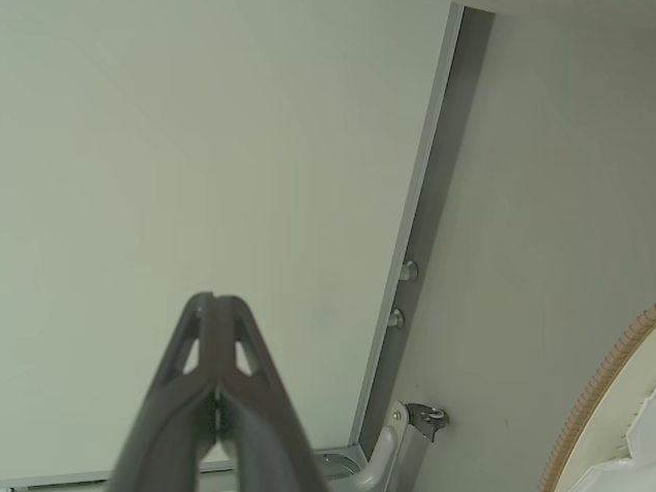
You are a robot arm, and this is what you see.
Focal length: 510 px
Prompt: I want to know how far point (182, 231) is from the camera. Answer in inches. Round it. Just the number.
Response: 29

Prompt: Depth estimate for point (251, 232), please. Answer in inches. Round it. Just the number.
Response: 31

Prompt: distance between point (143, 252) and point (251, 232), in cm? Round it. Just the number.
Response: 17

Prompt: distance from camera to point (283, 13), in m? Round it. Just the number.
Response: 0.69

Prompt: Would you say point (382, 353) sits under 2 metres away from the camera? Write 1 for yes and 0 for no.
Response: 1

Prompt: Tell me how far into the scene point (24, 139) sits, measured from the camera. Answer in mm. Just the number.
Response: 605

